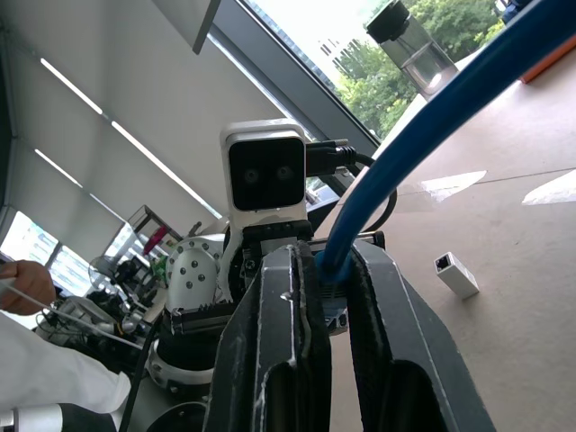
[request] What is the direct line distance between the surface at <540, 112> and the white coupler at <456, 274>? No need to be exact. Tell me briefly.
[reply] Looks like 24 cm.
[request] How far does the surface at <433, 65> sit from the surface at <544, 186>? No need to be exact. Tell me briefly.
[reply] ~35 cm
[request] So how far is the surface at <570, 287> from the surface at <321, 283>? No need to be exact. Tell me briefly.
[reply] Roughly 23 cm.
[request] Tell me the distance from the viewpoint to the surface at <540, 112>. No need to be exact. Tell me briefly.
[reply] Roughly 39 cm from the viewpoint.
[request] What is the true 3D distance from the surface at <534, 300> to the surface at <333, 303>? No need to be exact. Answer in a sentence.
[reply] I'd say 22 cm.
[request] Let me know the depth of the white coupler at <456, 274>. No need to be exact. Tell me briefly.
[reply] Close to 28 cm.
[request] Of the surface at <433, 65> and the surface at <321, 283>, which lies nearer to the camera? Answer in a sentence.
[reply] It's the surface at <321, 283>.
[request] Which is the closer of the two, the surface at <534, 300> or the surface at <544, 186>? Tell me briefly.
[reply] Should be the surface at <534, 300>.
